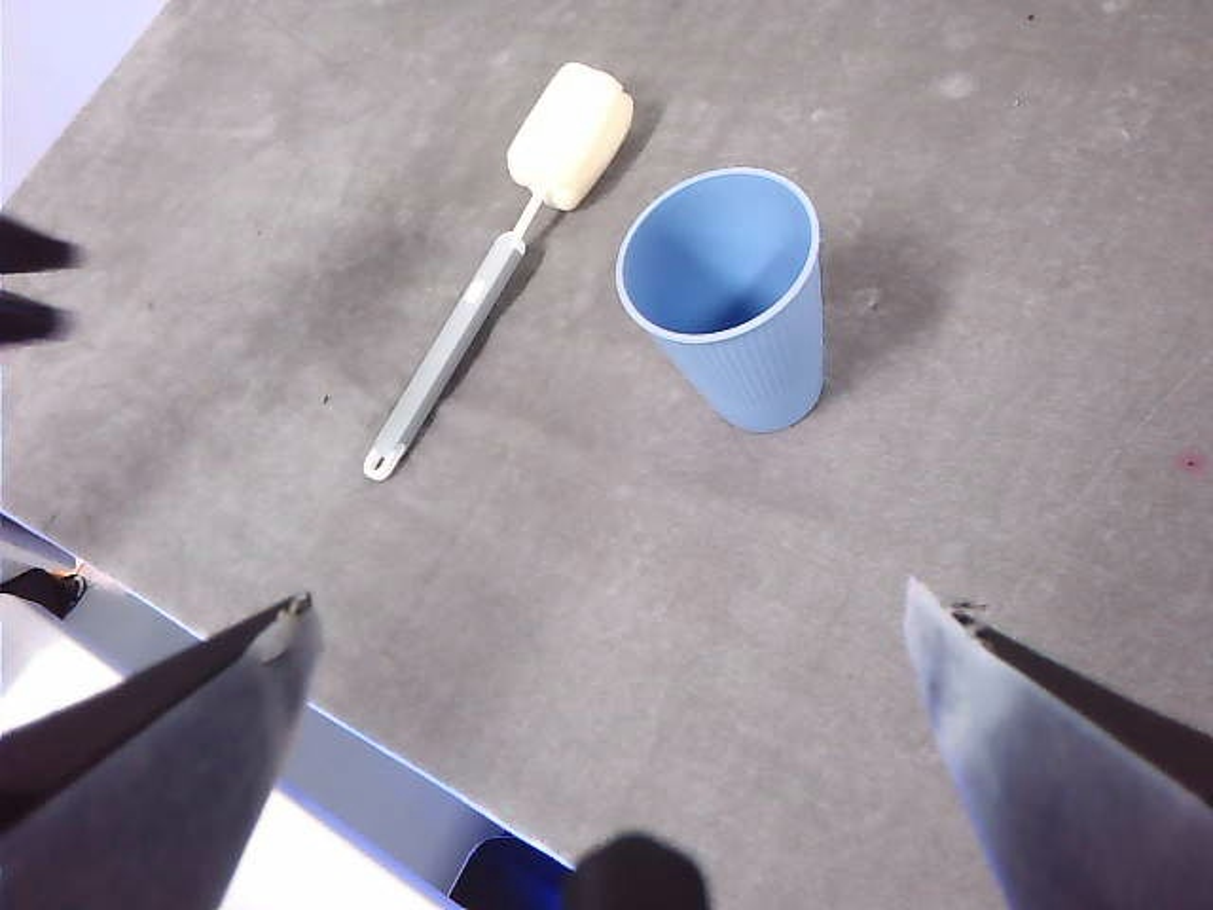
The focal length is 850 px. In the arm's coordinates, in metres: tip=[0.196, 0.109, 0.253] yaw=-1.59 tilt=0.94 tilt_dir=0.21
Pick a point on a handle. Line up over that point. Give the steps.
Handle: pixel (474, 308)
Going straight down, the gripper lands at: (805, 826)
Error right in the picture ≈ -0.157 m
Error up in the picture ≈ 0.280 m
Picture right, in the arm's axes = (cos(yaw), sin(yaw)) = (cos(-1.59), sin(-1.59)) = (-0.019, -1.000)
Picture up, in the arm's axes = (-sin(yaw), cos(yaw)) = (1.000, -0.019)
Move = error right × picture right + error up × picture up = -0.157 × (-0.019, -1.000) + 0.280 × (1.000, -0.019) = (0.283, 0.152) m
Goal = tip + move = (0.196, 0.109) + (0.283, 0.152) = (0.479, 0.261) m
Length of the move = √(0.283² + 0.152²) = 0.321 m
Lined up already (within 0.02 m)? 0.321 ≥ 0.02, so no
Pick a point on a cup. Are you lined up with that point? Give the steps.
Cup: pixel (717, 270)
Going straight down, the gripper lands at: (805, 826)
Error right in the picture ≈ -0.008 m
Error up in the picture ≈ 0.229 m
Picture right, in the arm's axes = (cos(yaw), sin(yaw)) = (cos(-1.59), sin(-1.59)) = (-0.019, -1.000)
Picture up, in the arm's axes = (-sin(yaw), cos(yaw)) = (1.000, -0.019)
Move = error right × picture right + error up × picture up = -0.008 × (-0.019, -1.000) + 0.229 × (1.000, -0.019) = (0.229, 0.004) m
Goal = tip + move = (0.196, 0.109) + (0.229, 0.004) = (0.425, 0.113) m
Length of the move = √(0.229² + 0.004²) = 0.229 m
Lined up (within 0.02 m)? 0.229 ≥ 0.02, so no
